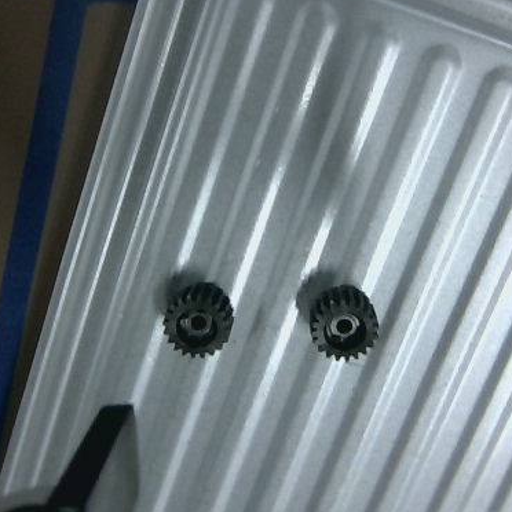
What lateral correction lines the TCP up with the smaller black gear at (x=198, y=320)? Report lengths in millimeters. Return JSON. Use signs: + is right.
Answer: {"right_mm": -38}
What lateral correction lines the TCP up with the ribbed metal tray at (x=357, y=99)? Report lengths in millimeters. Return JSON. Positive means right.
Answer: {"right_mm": 12}
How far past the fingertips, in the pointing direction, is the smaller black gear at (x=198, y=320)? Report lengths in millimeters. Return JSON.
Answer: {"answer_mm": 50}
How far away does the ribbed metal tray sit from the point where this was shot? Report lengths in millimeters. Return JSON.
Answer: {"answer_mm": 199}
